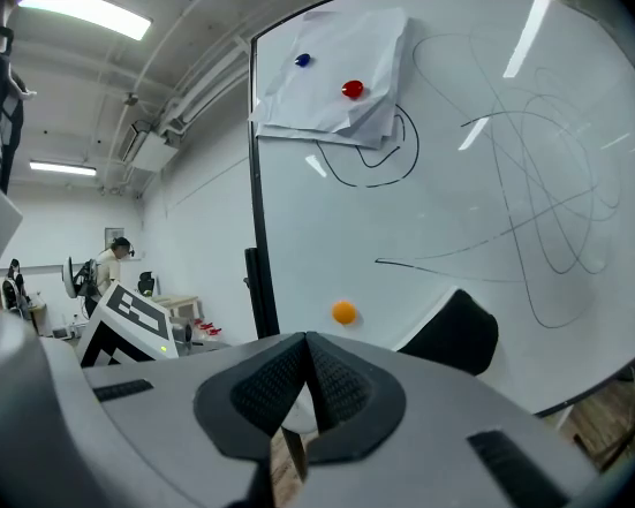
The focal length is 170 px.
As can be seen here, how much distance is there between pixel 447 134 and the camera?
5.93 inches

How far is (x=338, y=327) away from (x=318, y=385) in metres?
0.138

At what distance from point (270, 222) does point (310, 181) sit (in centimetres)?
8.5

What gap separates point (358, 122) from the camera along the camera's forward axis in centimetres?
18.3

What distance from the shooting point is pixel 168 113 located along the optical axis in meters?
1.371

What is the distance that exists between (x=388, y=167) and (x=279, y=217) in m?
0.159

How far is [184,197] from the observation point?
82.33 inches

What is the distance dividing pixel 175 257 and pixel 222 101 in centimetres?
244.6

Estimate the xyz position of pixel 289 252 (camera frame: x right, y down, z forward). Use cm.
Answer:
(-3.9, -0.1, 24.1)

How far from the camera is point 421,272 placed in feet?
0.581

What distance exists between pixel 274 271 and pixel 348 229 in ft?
0.406

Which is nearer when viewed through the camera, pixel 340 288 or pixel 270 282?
pixel 340 288

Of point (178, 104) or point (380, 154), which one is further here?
point (178, 104)

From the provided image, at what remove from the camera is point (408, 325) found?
18.4 centimetres

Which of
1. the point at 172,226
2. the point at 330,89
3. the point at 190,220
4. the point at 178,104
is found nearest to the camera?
the point at 330,89

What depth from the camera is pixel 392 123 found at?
17.1 centimetres

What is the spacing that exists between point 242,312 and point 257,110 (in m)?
1.771

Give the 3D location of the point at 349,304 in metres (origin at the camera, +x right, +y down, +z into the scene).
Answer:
(0.039, 0.061, 0.206)

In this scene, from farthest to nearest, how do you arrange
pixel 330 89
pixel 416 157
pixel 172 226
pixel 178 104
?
pixel 172 226 → pixel 178 104 → pixel 330 89 → pixel 416 157

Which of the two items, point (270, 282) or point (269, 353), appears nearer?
point (269, 353)

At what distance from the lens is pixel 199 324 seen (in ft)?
5.649

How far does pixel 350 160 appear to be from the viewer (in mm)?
198

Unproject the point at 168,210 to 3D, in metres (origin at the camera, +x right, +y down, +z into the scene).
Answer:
(-2.556, -0.742, 2.352)
